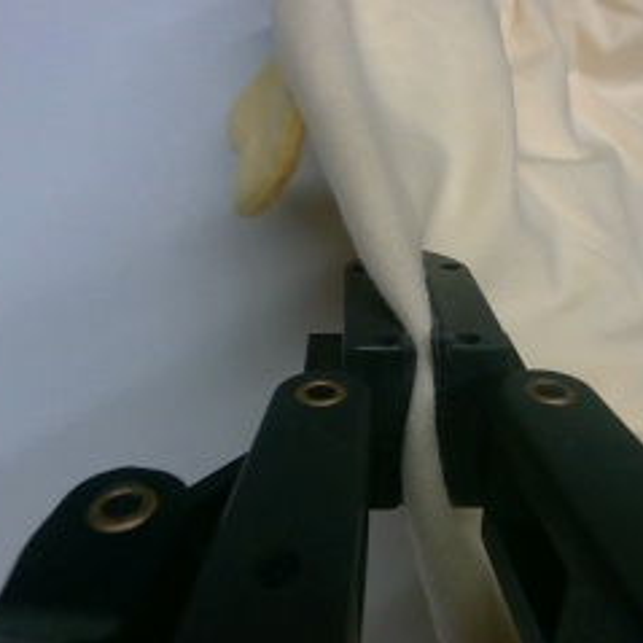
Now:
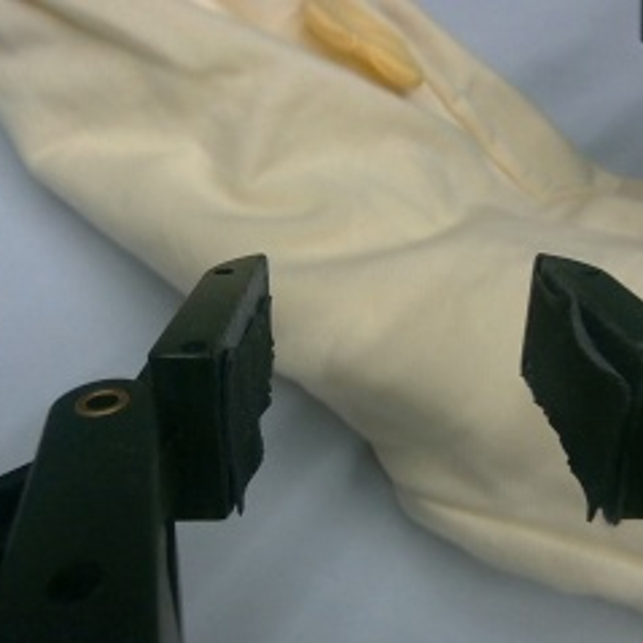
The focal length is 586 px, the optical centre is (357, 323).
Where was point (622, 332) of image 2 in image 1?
on the gripper
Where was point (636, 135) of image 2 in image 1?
out of view
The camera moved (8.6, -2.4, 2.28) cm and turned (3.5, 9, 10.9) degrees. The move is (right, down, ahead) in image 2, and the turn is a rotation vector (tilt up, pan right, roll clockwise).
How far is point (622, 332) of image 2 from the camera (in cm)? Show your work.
Same point in image 1: it moves with the camera, so can't triangulate
Estimated depth ≈ 7.6 cm
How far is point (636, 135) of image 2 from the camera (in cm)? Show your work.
Same point in image 1: out of view, so can't triangulate
Estimated depth ≈ 27.9 cm
